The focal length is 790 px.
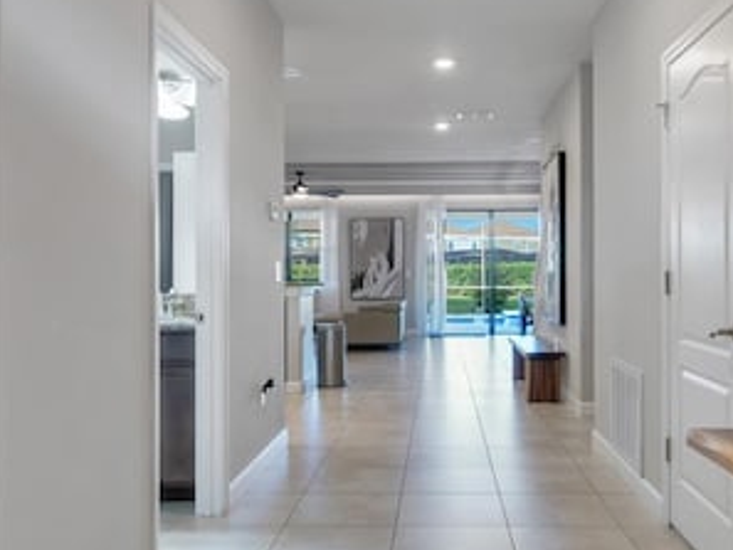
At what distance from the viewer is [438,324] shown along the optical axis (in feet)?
49.4

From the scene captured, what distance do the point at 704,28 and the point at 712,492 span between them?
1790 millimetres

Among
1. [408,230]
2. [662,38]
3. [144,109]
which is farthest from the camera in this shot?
[408,230]

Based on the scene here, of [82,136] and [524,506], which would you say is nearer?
[82,136]

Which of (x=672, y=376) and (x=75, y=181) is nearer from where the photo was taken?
(x=75, y=181)

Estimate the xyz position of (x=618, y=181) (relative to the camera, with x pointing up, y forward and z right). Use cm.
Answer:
(54, 444, 145)

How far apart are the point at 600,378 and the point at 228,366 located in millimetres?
2460

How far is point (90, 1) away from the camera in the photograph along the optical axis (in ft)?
8.16

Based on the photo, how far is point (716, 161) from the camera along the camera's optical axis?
286 cm

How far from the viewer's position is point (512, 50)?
236 inches

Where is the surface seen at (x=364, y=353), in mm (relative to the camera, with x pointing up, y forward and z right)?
(-1223, 12153, -16)

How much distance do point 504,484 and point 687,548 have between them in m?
1.28

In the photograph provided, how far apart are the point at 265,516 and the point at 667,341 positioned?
2.06 metres

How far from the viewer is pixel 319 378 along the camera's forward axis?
28.0 ft

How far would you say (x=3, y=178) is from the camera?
1.97 m

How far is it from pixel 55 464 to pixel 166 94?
3357 mm

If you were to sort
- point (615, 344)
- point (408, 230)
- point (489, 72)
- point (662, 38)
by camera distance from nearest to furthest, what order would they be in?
point (662, 38) < point (615, 344) < point (489, 72) < point (408, 230)

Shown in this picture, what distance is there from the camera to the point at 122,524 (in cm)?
268

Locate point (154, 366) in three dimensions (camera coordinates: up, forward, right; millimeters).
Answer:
(-348, 3045, -795)

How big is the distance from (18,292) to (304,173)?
10421 mm

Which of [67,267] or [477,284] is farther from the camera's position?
[477,284]

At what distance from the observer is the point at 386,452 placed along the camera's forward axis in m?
5.18

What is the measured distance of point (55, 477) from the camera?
7.28ft
